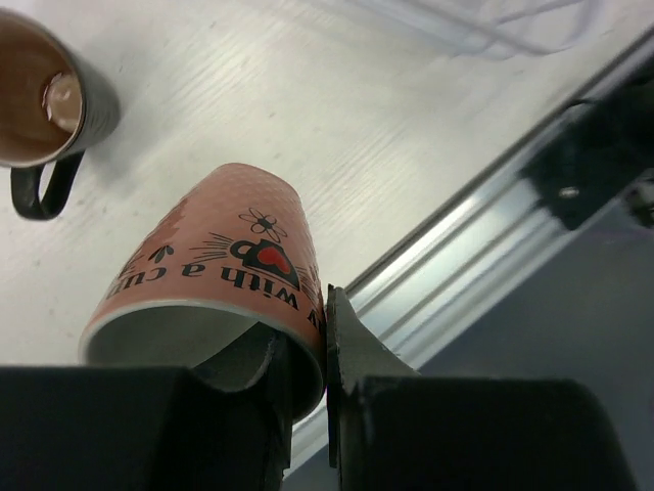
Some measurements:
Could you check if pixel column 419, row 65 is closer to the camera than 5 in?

no

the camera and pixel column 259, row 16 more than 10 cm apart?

yes

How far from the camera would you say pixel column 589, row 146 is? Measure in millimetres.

The camera is 301 mm from pixel column 589, row 146.

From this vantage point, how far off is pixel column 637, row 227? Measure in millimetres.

Roughly 346 mm.

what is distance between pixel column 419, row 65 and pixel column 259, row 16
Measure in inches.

It comes to 4.6 in.

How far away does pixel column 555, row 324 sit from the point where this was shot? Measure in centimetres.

It's roughly 35.8 cm from the lens.

